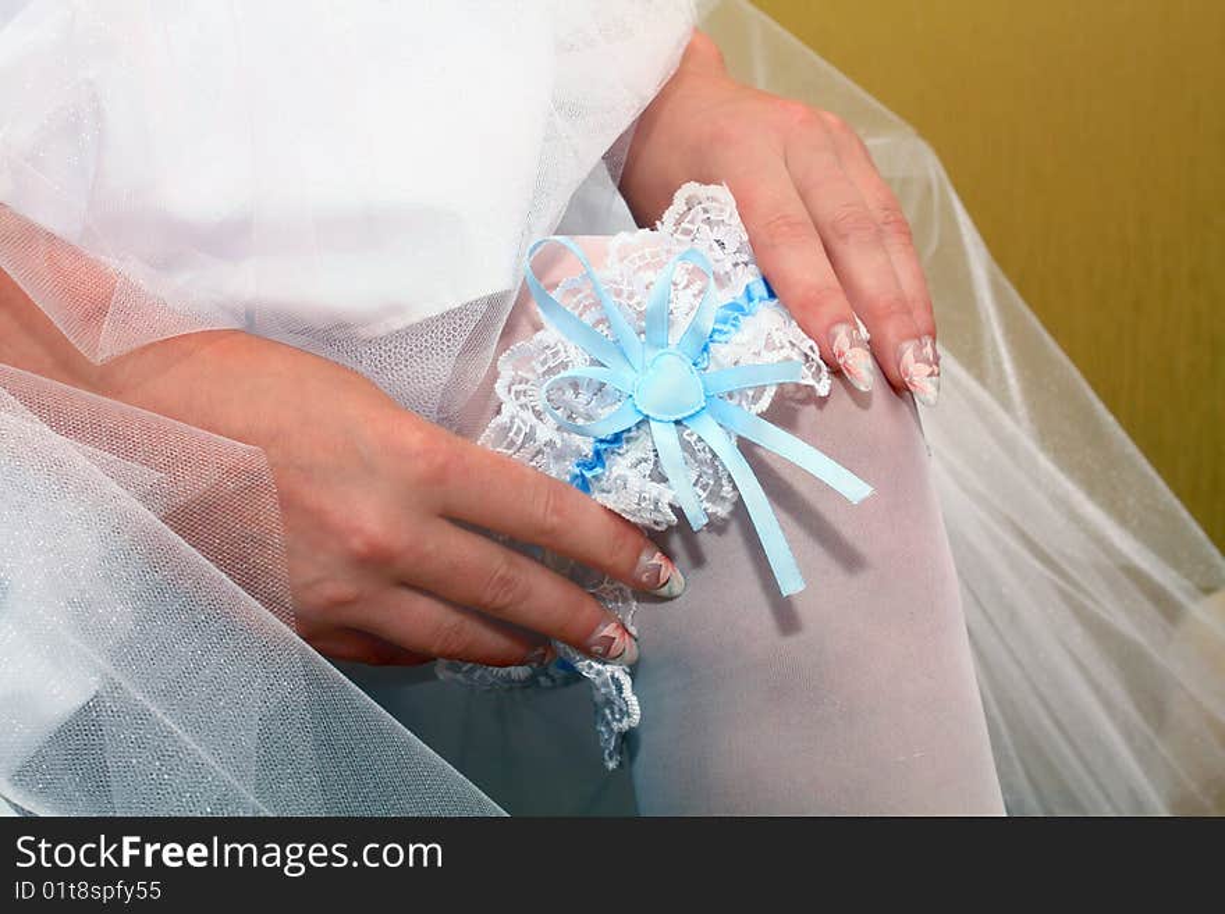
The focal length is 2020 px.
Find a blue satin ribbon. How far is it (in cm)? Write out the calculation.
Position in the image: (685, 397)
Edge pixels: (532, 246), (802, 575)
Span in pixels = sqrt((802 - 532)^2 + (575 - 246)^2) = 426 px
Physical span: about 12.5 cm
Distance = focal length * physical span / span in pixels = 2020 * 12.5 / 426 = 59.3 cm
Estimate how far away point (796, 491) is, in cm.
60.7
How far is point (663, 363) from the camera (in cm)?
59.2
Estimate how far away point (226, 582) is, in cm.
57.1
